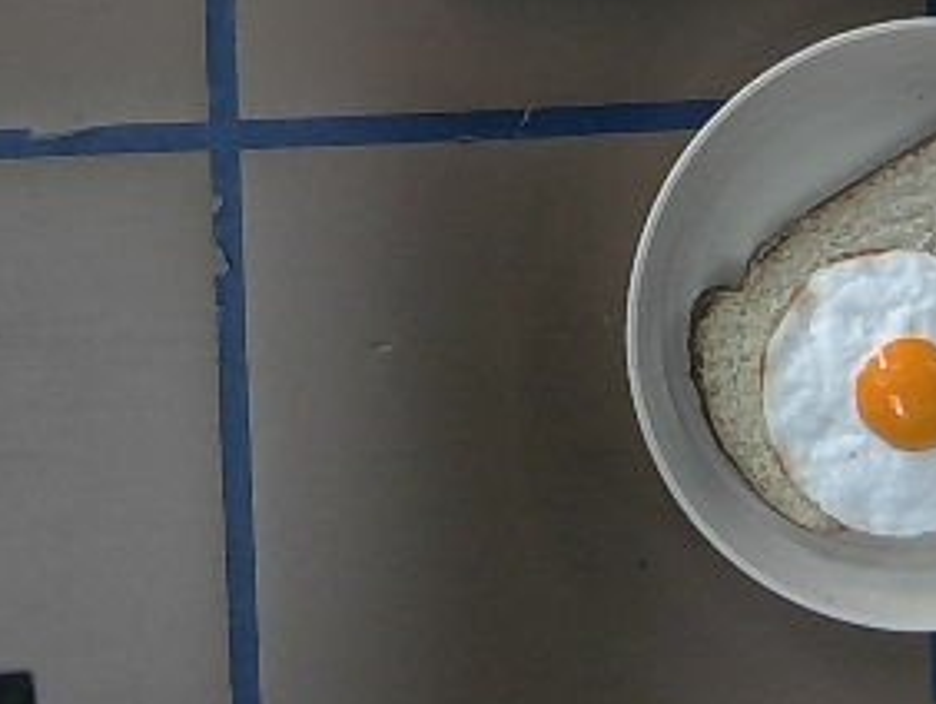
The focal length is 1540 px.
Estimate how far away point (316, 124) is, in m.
0.510
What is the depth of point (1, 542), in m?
0.517
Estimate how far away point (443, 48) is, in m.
0.509
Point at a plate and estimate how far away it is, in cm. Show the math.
Position in the image: (877, 88)
Opposite edges: (934, 21), (934, 629)
Size in the image = 629 - 21 = 608 px
Physical size ≈ 19.6 cm
Depth = focal length · physical size / size in the image = 1540 · 19.6 / 608 = 49.6 cm
